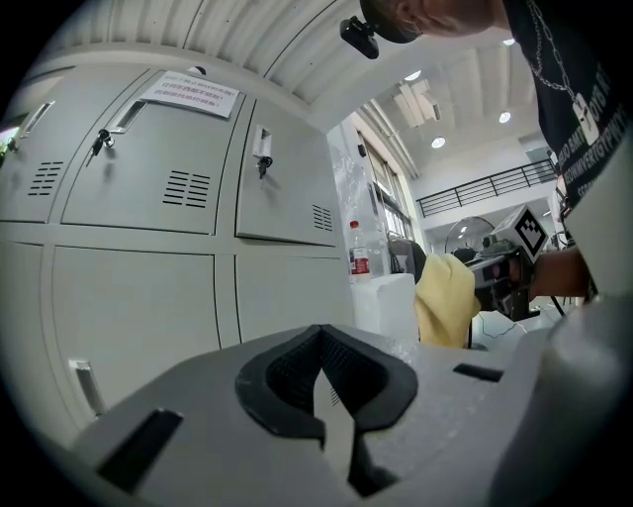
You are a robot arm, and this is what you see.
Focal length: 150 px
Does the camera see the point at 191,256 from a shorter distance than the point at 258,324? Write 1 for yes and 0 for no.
1
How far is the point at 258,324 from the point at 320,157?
About 48.2 cm.
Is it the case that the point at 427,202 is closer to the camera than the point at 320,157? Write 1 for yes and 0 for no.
0
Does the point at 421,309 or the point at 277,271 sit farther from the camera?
The point at 277,271.
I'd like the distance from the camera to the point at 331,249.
About 38.3 cm.
